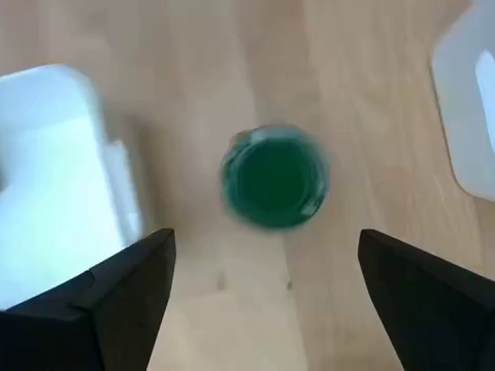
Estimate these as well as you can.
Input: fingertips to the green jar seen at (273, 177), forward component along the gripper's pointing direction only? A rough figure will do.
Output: ~4cm
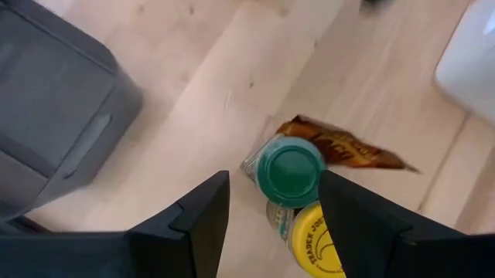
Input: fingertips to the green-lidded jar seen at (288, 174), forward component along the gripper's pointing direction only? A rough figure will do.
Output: ~4cm
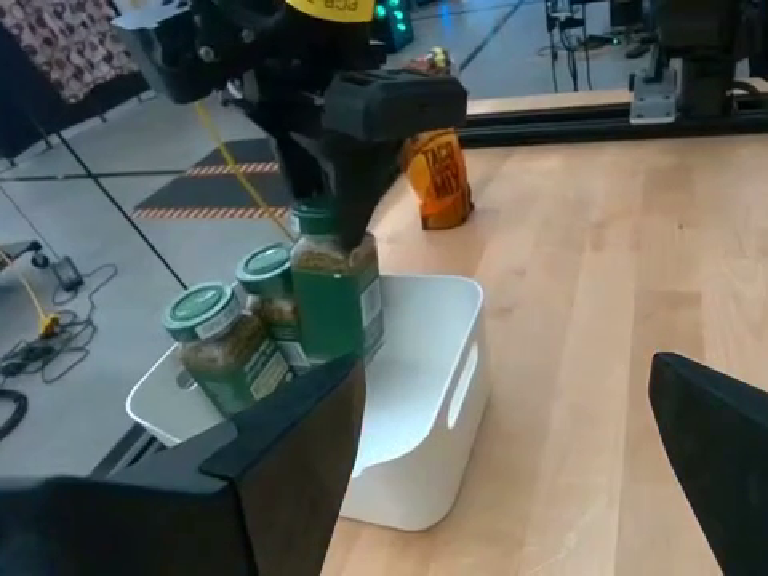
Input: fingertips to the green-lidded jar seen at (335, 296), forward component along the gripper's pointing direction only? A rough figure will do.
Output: ~20cm
